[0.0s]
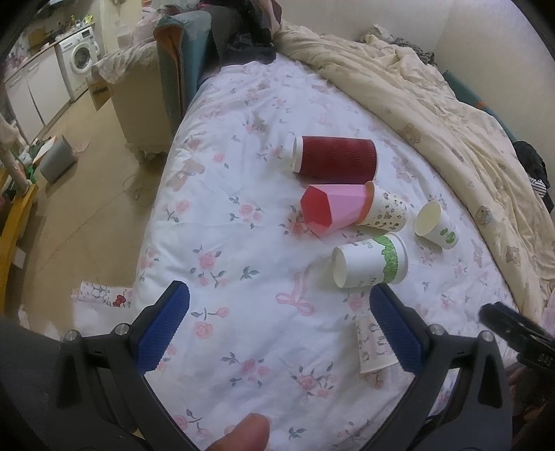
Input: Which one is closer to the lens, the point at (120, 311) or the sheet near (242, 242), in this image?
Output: The sheet near (242, 242).
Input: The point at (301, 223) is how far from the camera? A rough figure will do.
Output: Approximately 30 cm.
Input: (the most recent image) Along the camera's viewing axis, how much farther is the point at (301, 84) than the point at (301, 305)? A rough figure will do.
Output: Approximately 28 cm.
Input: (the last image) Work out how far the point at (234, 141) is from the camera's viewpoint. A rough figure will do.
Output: Approximately 35 cm.
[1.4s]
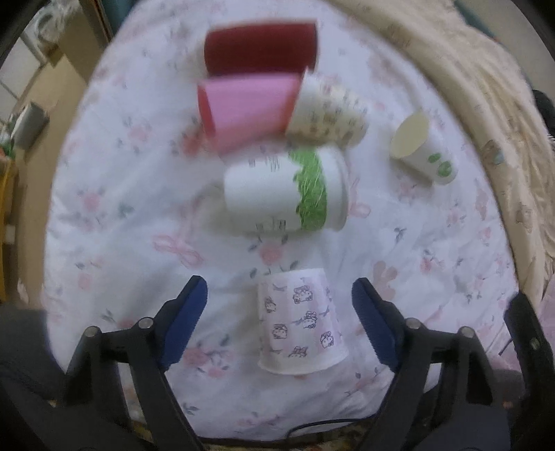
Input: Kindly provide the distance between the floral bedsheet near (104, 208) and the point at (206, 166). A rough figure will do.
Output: Approximately 12 cm.
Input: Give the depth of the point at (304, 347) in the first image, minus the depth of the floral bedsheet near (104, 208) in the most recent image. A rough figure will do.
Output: 5 cm.
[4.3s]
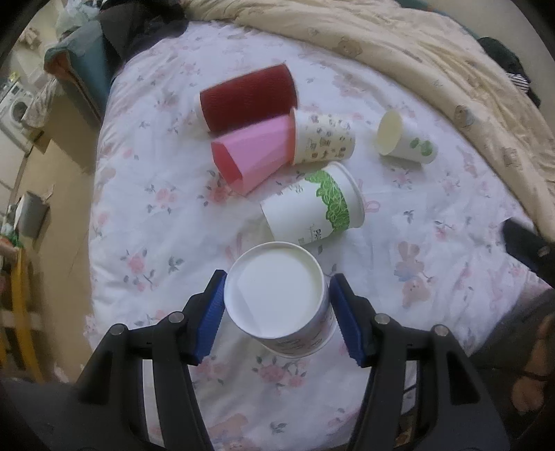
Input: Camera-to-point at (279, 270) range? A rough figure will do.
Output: Approximately 10 cm.
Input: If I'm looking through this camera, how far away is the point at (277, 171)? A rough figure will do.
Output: Approximately 25 cm.
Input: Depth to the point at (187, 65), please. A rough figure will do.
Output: Approximately 33 cm.
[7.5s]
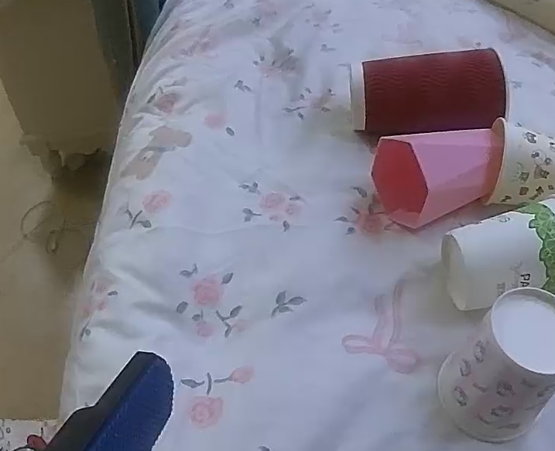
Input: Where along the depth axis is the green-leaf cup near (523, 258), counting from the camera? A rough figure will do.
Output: Approximately 25 cm.
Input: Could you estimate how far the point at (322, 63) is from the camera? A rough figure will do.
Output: Approximately 48 cm.
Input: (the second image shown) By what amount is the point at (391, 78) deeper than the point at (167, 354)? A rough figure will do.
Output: Approximately 20 cm.
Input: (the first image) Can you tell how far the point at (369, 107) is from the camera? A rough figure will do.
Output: Approximately 51 cm.
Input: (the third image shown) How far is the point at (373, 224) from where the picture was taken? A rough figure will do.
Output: Approximately 23 cm.
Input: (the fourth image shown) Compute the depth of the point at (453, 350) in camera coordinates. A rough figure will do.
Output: Approximately 28 cm.
